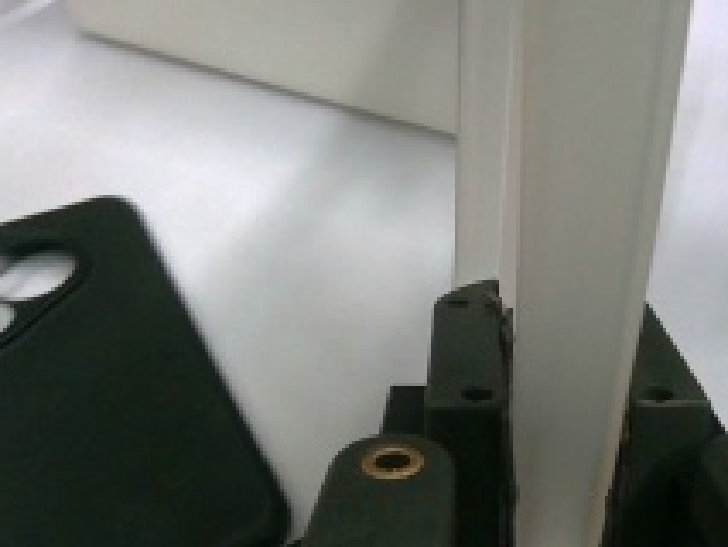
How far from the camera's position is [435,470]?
2.82 inches

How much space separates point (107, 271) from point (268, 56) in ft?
0.450

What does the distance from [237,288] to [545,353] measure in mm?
224

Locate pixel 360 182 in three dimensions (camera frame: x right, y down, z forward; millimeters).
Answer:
(0, -38, 324)

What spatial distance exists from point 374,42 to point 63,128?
0.468ft

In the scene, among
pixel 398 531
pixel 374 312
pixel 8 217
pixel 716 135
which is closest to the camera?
pixel 398 531

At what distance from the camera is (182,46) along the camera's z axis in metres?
0.377

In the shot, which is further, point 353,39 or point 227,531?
point 353,39

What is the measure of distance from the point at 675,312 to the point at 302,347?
0.456ft

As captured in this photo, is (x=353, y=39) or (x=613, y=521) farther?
(x=353, y=39)

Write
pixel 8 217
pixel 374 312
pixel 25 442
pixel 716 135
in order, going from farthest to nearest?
pixel 716 135
pixel 8 217
pixel 374 312
pixel 25 442

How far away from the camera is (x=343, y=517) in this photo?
0.065 m

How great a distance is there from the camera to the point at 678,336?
0.855ft

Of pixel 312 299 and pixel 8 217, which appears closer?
pixel 312 299

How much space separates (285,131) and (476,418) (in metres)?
0.287

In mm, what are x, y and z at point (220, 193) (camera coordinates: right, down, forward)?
(-57, -32, 319)

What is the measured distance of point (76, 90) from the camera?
1.218 feet

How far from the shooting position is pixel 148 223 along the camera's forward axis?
306 millimetres

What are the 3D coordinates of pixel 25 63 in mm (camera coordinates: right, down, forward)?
(-160, -100, 388)

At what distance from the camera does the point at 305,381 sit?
0.250 meters

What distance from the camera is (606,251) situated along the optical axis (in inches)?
2.30

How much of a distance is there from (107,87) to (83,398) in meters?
0.191

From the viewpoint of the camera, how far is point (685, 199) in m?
0.317
